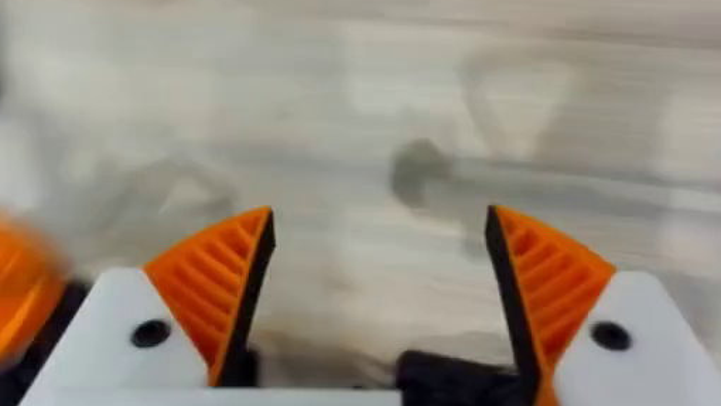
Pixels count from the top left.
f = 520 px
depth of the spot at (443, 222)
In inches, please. 15.2 inches
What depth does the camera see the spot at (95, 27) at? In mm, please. 424 millimeters
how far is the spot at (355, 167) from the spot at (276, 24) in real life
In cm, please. 12.2 centimeters
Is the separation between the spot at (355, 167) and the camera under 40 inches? yes
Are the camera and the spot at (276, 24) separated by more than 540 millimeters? no
